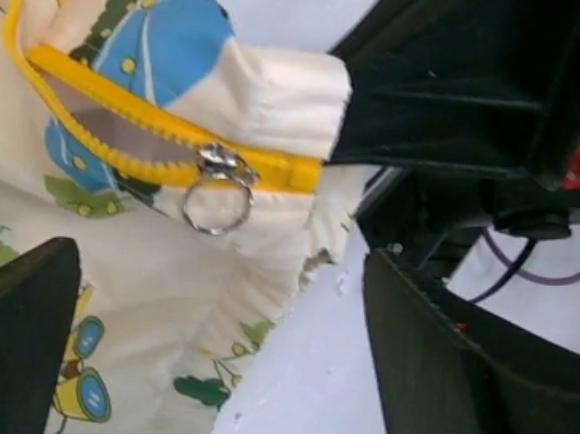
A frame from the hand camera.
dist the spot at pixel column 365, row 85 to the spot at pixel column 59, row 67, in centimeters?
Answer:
About 9.5 cm
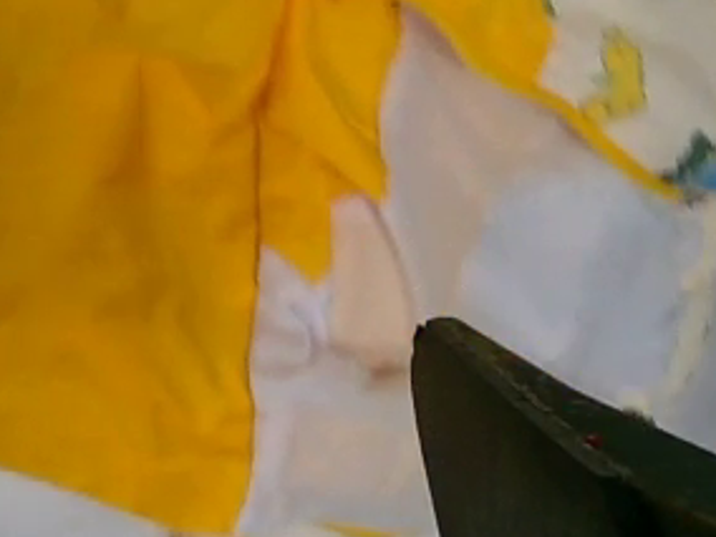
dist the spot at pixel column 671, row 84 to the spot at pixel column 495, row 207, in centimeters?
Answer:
About 10.6 cm
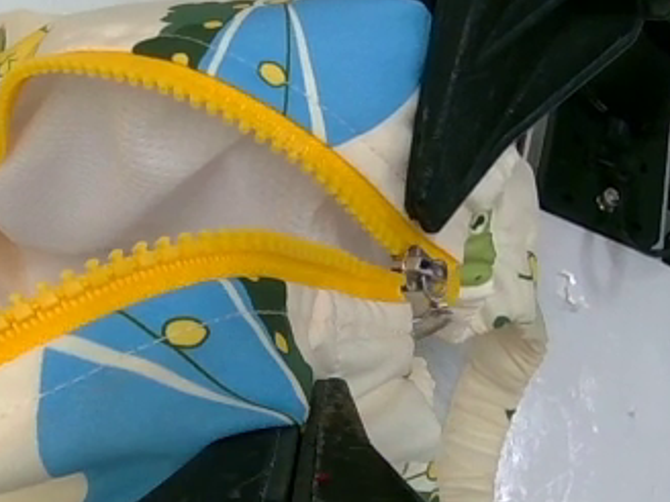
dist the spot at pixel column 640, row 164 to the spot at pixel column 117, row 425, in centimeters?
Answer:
About 39.4 cm
